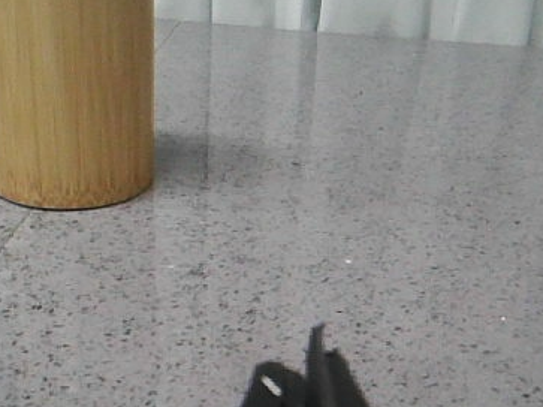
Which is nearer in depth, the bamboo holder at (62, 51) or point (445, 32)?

The bamboo holder at (62, 51).

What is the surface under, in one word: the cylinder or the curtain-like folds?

Cylinder

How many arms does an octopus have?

An octopus has eight arms.

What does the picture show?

A bamboo-like cylinder stands on a speckled grey surface, with pale folds behind it and a blurry dark gripper at the bottom edge.

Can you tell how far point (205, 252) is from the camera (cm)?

Around 32.4 centimetres.

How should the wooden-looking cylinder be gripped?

Gently, around its sides.

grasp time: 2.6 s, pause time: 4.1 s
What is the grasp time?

The grasp time is 2.6 s.

